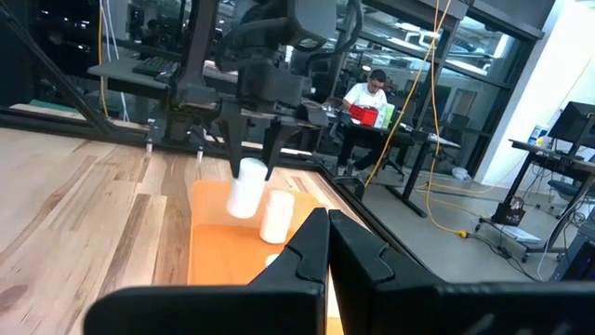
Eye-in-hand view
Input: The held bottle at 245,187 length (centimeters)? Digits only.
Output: 7.5
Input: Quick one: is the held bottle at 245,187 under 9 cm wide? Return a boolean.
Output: True
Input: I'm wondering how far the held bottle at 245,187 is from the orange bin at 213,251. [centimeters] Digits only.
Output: 10.3
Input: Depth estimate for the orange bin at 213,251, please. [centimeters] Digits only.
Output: 39.4
